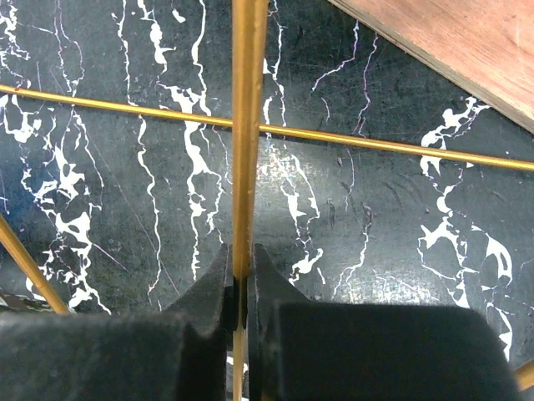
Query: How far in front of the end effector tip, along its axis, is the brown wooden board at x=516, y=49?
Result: 11 cm
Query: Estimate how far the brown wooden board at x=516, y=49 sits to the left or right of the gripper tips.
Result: right by 16 cm
